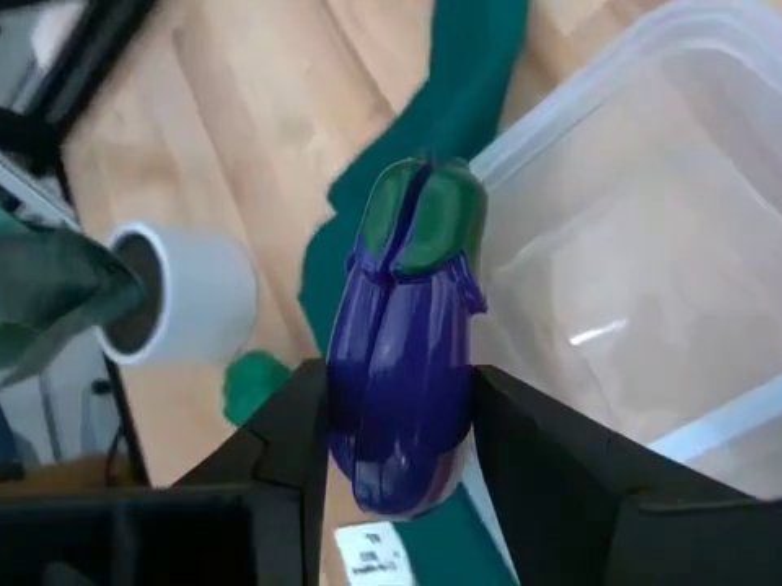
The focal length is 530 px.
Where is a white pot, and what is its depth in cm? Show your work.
Location: (194, 331)
Edge pixels: (171, 362), (188, 231)
Span in pixels = √((188 - 171)² + (362 - 231)²) = 132 px
Real span ≈ 8.9 cm
Distance = focal length · real span / span in pixels = 530 · 8.9 / 132 = 35.7 cm
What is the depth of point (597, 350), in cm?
24.3
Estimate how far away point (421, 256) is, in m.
0.094
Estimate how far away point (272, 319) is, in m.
0.371
